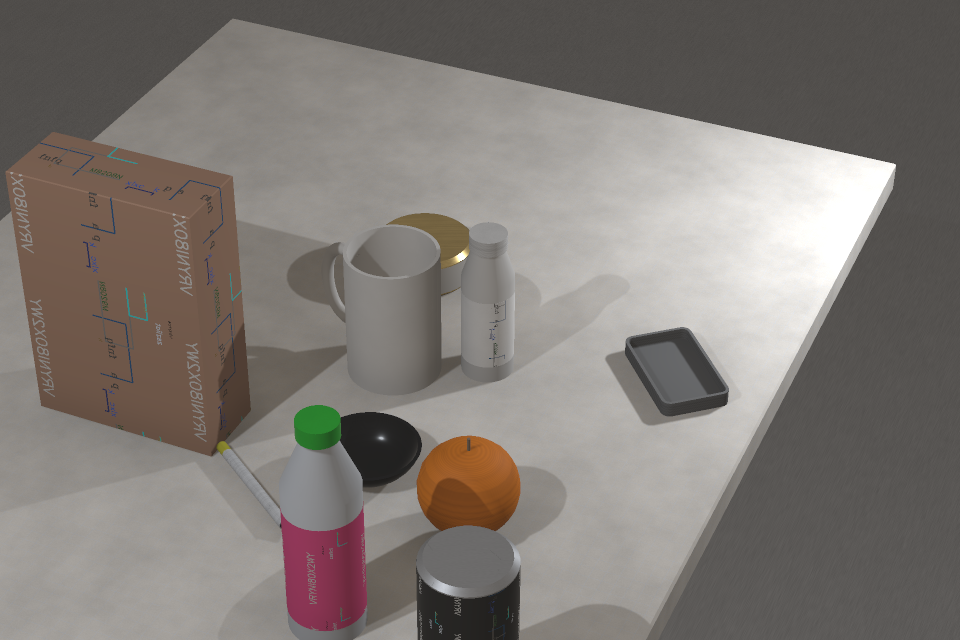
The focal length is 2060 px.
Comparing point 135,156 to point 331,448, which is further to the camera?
point 135,156

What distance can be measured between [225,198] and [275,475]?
0.22m

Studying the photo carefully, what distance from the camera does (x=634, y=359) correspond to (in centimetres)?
165.5

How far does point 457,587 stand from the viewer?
127.8cm

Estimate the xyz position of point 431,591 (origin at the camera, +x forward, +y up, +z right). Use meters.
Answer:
(1.286, -0.169, -0.030)

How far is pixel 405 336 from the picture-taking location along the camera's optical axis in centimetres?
159.9

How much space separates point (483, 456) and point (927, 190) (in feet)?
6.60

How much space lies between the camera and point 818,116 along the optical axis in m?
3.51

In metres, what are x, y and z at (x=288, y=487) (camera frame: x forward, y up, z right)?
(1.340, -0.109, -0.124)

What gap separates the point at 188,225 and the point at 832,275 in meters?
0.60

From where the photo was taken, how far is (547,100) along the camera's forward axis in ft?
6.59

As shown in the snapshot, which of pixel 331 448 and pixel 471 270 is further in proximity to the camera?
pixel 471 270

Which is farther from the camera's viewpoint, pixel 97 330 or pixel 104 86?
pixel 104 86

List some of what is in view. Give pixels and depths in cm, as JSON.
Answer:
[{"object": "pen", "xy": [250, 482], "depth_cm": 153.3}]

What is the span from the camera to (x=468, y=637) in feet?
4.25

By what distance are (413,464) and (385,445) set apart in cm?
4.8

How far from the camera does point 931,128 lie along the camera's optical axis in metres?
3.48

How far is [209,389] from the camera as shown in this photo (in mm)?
1537
